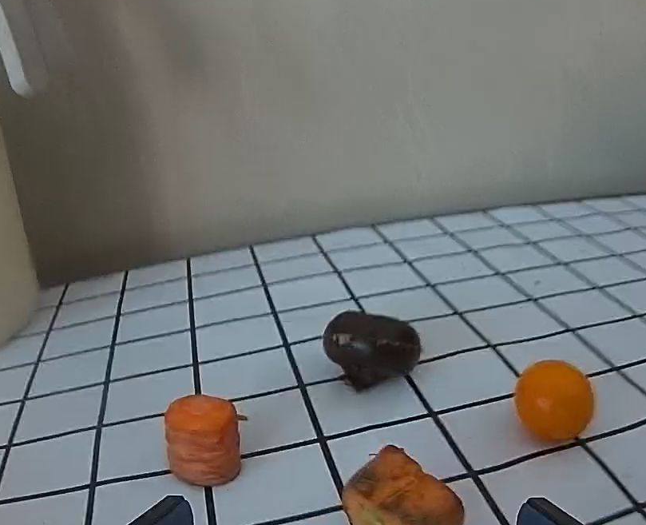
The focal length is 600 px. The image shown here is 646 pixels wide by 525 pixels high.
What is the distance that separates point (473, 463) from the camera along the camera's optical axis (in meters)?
0.208

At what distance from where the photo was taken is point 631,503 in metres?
0.176

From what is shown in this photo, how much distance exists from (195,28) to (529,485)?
389mm

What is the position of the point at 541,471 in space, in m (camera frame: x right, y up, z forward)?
(0.080, -0.075, 0.198)

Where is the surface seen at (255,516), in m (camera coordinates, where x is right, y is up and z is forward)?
(-0.025, -0.087, 0.194)

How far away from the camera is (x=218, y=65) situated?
0.440m

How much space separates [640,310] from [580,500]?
0.538 ft

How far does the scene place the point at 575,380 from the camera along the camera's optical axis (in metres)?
0.209

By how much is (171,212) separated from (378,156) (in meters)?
0.174

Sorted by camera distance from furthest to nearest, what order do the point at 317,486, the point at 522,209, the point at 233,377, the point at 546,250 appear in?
the point at 522,209 > the point at 546,250 > the point at 233,377 > the point at 317,486

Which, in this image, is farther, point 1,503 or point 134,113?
point 134,113

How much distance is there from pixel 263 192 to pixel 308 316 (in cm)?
17.5

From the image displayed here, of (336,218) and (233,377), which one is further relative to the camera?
(336,218)

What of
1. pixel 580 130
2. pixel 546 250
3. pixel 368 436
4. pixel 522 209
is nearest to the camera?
pixel 368 436

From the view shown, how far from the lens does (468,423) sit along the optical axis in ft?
0.759

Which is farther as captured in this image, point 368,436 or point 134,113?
point 134,113

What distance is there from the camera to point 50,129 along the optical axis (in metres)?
0.425

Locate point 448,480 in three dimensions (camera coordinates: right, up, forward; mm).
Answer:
(45, -78, 201)

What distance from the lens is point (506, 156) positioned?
51.5cm

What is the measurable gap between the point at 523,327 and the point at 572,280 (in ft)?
0.243

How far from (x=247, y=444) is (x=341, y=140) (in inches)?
11.98

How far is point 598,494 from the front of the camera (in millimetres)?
184

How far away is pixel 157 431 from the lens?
0.808ft
